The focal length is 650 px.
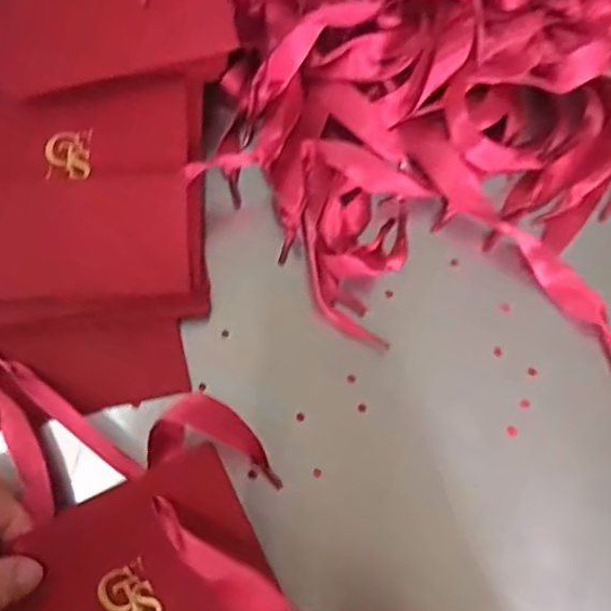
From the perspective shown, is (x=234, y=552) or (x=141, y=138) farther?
(x=141, y=138)

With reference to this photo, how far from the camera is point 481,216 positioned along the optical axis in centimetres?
41.7

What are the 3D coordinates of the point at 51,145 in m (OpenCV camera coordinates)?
(-0.153, -0.096, 0.365)

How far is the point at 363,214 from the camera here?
414 millimetres

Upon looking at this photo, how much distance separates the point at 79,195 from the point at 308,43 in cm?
17.0

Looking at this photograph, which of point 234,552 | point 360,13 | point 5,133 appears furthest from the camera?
point 360,13

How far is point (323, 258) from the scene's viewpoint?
1.261 feet

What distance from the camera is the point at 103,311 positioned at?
36.5cm

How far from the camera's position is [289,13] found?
0.422m

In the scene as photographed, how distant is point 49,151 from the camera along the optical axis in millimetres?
365

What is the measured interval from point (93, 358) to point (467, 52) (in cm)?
29.5

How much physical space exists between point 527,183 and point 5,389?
34.0 centimetres

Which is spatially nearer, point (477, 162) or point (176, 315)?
point (176, 315)

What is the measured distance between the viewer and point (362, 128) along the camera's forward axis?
417 millimetres

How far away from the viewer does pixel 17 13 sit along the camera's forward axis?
1.148 ft

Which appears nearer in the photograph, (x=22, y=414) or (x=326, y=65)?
(x=22, y=414)

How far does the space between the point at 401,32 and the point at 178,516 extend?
314 mm

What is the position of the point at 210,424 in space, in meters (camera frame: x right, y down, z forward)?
(-0.052, 0.062, 0.337)

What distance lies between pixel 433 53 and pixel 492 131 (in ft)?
0.204

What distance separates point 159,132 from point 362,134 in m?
0.128

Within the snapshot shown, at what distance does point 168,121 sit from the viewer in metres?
0.383

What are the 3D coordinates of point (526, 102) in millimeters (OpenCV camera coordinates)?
(142, -136, 456)

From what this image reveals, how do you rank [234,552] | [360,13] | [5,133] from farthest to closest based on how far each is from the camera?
[360,13] → [5,133] → [234,552]
